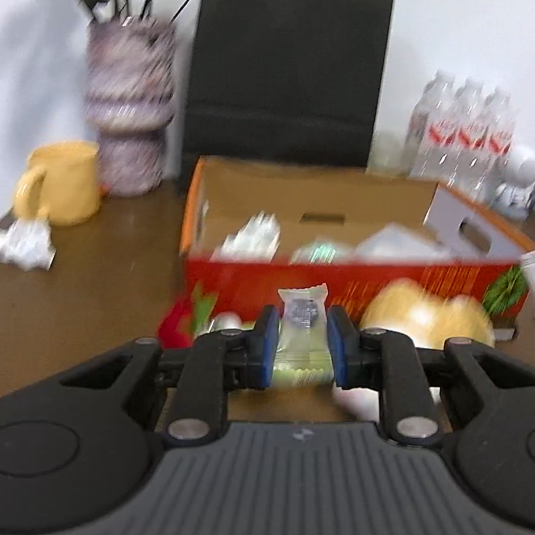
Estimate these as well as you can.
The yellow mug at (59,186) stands 3.1 inches high.
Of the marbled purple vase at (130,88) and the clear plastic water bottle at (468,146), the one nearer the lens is the marbled purple vase.
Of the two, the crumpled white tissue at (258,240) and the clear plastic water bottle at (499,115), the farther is the clear plastic water bottle.
